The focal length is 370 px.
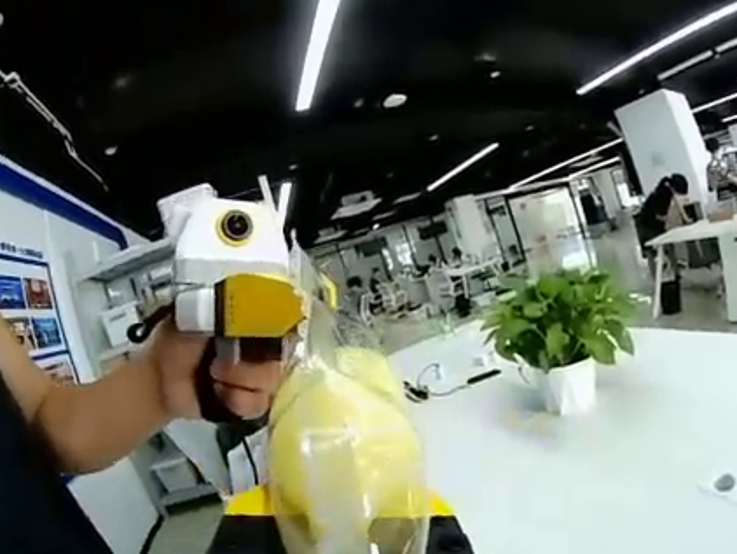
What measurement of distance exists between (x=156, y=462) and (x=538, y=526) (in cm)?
262.0

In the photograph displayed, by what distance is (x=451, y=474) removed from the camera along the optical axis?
657mm

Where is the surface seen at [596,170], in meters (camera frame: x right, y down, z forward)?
(3.631, -1.782, 4.904)

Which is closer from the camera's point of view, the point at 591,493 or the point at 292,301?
the point at 292,301

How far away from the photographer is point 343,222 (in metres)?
5.68

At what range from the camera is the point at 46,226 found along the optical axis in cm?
170.4

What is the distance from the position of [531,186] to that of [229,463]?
18.634ft

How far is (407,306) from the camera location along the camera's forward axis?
569.9 centimetres

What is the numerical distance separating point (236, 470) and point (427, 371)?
0.83m

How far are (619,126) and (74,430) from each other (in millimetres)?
6193

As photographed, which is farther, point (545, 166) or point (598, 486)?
point (545, 166)

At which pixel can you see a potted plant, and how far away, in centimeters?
[559, 332], 62.5 centimeters

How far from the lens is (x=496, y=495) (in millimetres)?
540

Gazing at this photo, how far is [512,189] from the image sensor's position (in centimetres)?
554.0

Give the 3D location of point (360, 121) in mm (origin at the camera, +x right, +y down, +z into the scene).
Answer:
(-59, -1589, 3527)

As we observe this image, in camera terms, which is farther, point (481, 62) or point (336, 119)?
point (336, 119)

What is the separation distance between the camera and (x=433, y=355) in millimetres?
1591

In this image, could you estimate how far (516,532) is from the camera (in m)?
0.43
